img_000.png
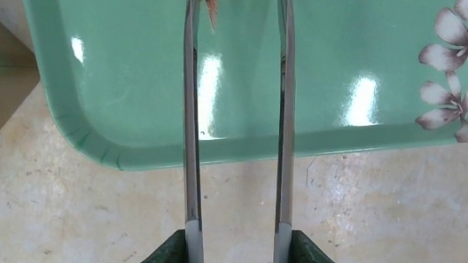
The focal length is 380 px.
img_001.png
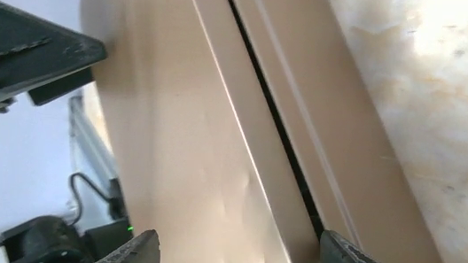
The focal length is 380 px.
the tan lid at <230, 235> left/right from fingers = 0.005 m left.
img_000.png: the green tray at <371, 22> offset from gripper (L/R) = 0.072 m right.
